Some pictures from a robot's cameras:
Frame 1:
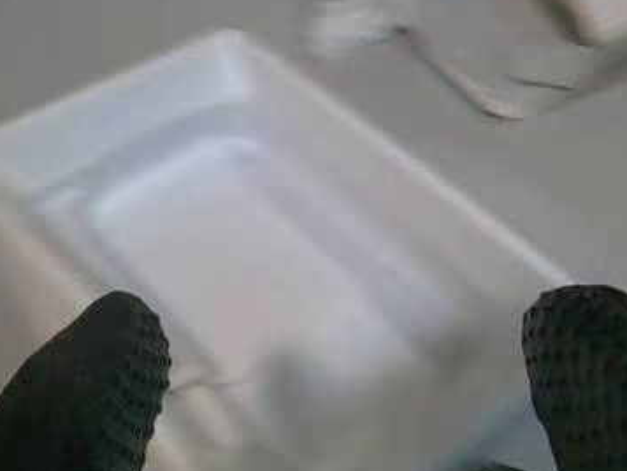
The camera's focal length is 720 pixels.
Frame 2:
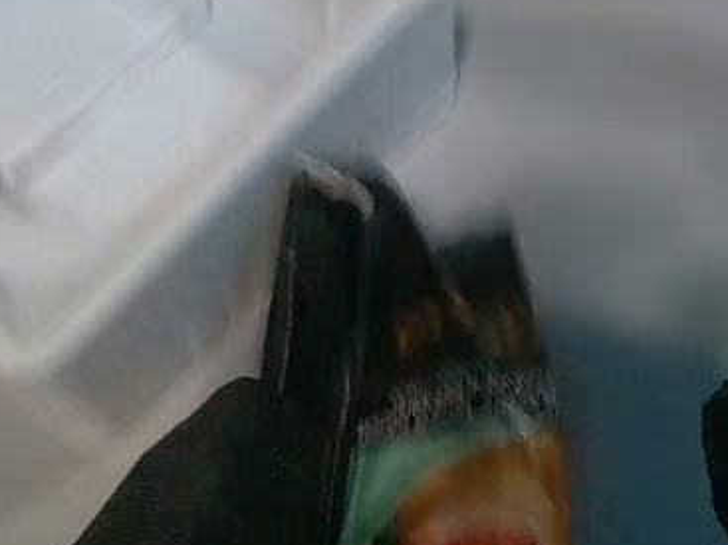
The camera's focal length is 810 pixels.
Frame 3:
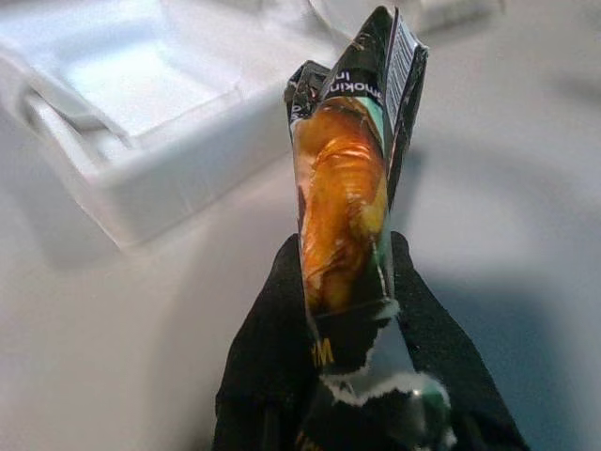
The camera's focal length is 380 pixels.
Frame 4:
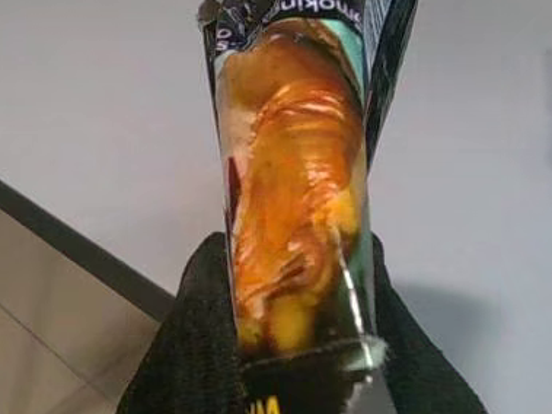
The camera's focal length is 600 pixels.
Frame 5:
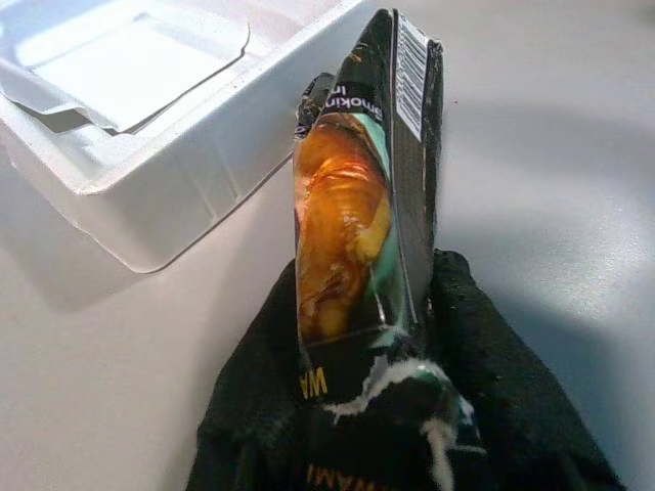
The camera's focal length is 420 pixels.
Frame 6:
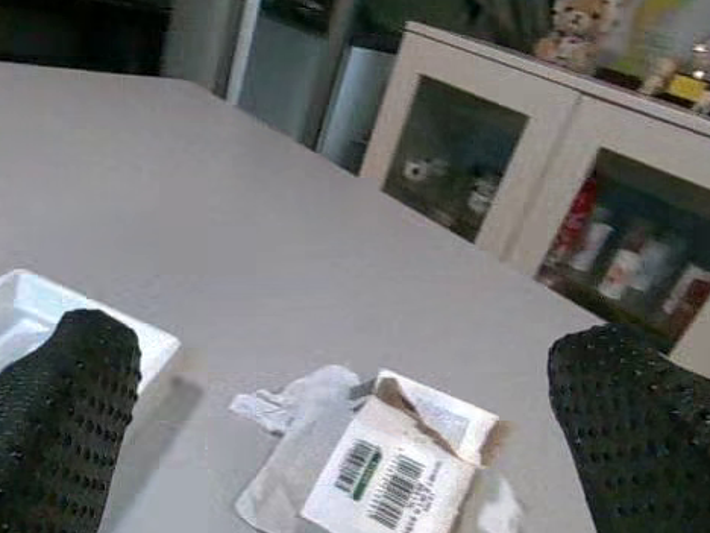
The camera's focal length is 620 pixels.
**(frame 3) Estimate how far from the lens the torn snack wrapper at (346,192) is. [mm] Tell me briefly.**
60 mm or so.

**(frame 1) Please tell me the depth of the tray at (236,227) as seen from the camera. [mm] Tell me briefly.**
231 mm.

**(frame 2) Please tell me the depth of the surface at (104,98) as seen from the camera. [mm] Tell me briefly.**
Its depth is about 189 mm.

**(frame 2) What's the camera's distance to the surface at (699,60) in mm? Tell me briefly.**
184 mm or so.

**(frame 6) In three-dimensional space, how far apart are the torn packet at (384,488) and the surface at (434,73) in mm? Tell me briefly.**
They're about 986 mm apart.

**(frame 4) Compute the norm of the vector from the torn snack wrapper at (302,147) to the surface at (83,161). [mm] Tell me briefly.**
It comes to 192 mm.

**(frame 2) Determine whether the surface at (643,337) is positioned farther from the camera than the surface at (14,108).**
No

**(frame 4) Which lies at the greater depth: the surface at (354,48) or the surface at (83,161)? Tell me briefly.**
the surface at (83,161)

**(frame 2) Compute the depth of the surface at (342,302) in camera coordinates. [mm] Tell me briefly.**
The surface at (342,302) sits about 119 mm away.

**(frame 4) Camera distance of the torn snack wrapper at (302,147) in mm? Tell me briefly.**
Depth: 64 mm.

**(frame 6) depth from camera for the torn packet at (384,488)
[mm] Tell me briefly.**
Somewhere near 253 mm.

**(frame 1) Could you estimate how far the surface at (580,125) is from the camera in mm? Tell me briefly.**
The depth is 259 mm.

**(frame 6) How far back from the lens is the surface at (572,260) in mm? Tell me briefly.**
Roughly 1093 mm from the viewpoint.

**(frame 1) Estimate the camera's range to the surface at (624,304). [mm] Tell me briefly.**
92 mm or so.

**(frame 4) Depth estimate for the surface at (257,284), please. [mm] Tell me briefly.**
Close to 61 mm.

